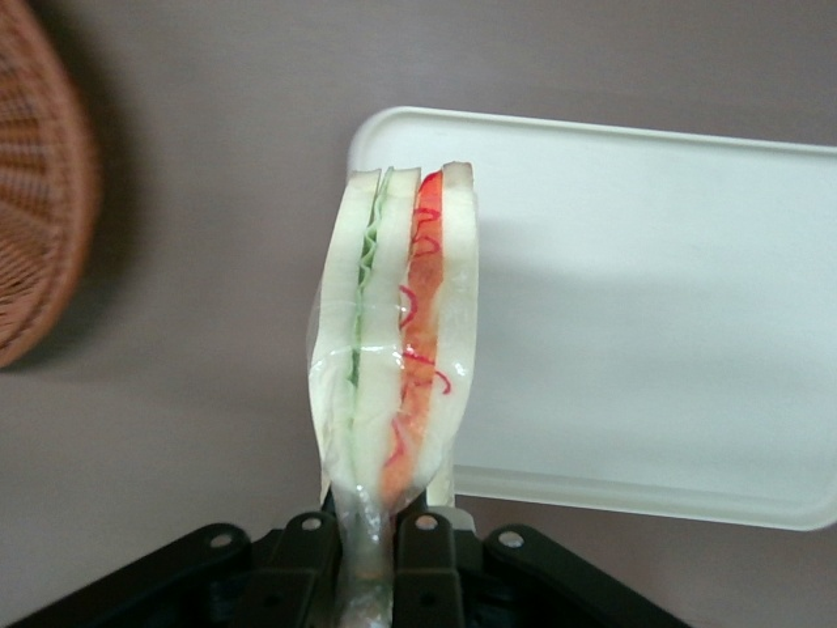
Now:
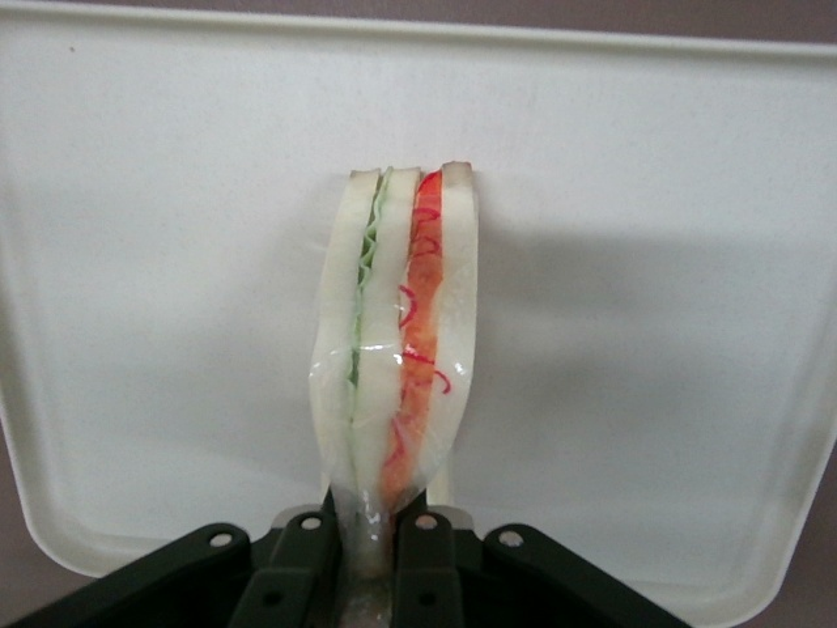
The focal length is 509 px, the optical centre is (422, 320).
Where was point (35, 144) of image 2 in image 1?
hidden
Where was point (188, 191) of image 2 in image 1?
[494, 221]
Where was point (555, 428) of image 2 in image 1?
[711, 384]
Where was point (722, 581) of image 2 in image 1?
[815, 498]
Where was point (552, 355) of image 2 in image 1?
[715, 334]
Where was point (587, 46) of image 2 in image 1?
[761, 144]
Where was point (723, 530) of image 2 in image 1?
[818, 460]
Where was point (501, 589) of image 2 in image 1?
on the gripper
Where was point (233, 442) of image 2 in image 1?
[488, 390]
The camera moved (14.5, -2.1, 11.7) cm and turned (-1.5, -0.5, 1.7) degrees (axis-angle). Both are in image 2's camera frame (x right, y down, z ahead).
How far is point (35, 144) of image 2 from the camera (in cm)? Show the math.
Match in image 1: hidden, so can't triangulate
Depth by eye ≈ 20.7 cm
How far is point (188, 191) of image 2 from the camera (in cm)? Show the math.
Match in image 1: (494, 221)
Lens distortion: small
Corrected for the turn = (494, 221) rotated by (1.5, 0.5, -1.7) degrees = (496, 205)
Parallax in x = 496 - 188 = 308 px
Pixels from centre = 496 - 422 = 74 px
Depth = (focal length * move right - pixels from centre * move ahead) / parallax = (509 * 14.5 - 74 * 11.7) / 308 = (7380.5 - 865.8) / 308 = 6514.7 / 308 = 21.2 cm
